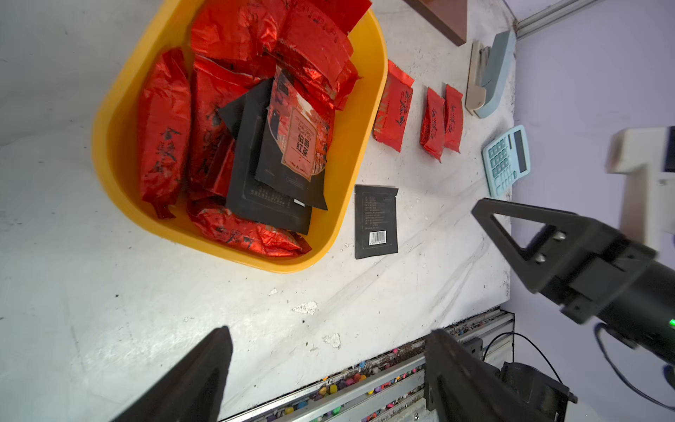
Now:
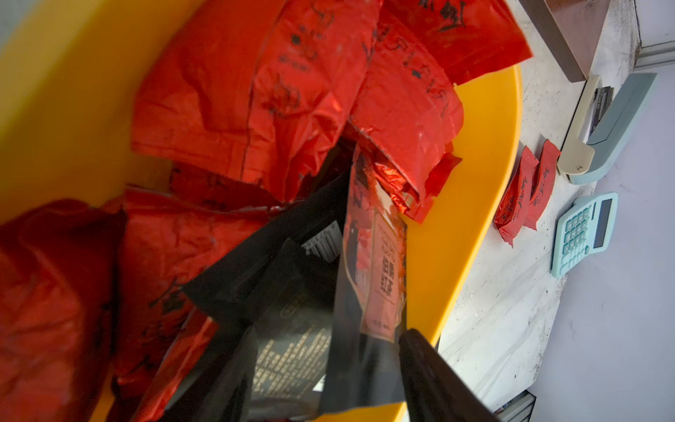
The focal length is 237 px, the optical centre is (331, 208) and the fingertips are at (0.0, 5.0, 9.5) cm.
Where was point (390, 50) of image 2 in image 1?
[300, 11]
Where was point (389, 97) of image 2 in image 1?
[302, 31]
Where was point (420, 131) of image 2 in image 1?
[322, 47]
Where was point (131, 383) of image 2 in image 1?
[197, 183]
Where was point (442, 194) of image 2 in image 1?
[352, 95]
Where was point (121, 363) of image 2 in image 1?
[193, 162]
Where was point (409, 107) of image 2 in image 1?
[314, 35]
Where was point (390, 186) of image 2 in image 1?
[313, 84]
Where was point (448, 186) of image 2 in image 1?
[356, 91]
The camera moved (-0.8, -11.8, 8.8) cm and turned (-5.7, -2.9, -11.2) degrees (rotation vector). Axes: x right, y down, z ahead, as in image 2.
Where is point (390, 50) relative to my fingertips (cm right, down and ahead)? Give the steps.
Same point in image 1: (300, 11)
Lens distortion: small, but non-square pixels can throw off triangulation
Depth by eye: about 9.9 cm
Right of the camera: about 2.4 cm
Down from the camera: about -6.2 cm
From the fingertips = (right, down, depth) - fingertips = (2.4, -6.2, 9.9) - (0.0, 5.0, 9.5) = (2.4, -11.2, 0.4) cm
Would the fingertips close on that exact spot? no
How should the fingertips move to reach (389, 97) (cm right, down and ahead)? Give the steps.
Same point in image 1: (302, 31)
Lens distortion: small, but non-square pixels can throw off triangulation
Depth by eye: about 9.8 cm
Right of the camera: about 2.4 cm
Down from the camera: about -4.3 cm
From the fingertips = (right, down, depth) - fingertips = (2.4, -4.3, 9.8) - (0.0, 5.0, 9.5) = (2.4, -9.3, 0.3) cm
Would the fingertips close on that exact spot? no
